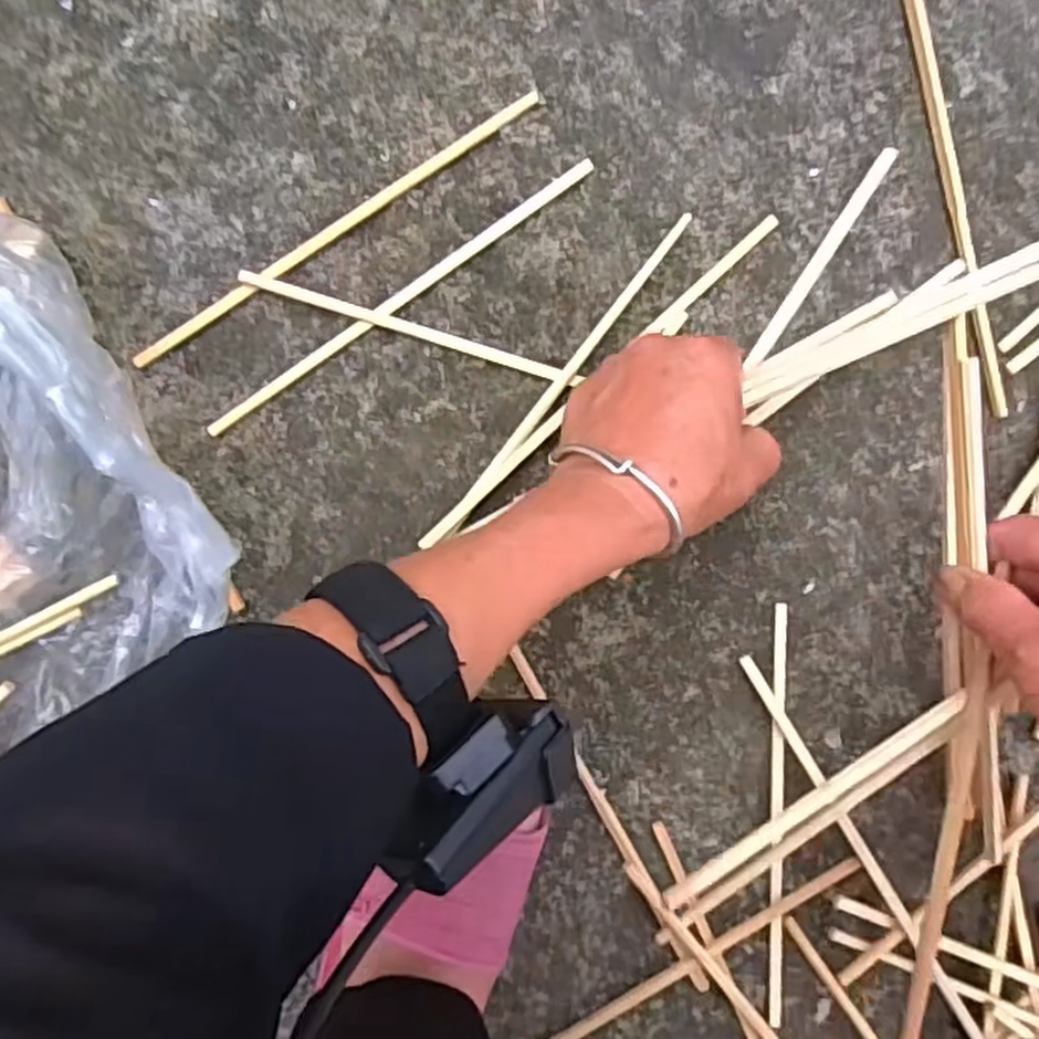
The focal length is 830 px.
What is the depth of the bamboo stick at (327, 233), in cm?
40.5
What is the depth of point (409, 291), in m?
0.409
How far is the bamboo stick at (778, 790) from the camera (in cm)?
43.9
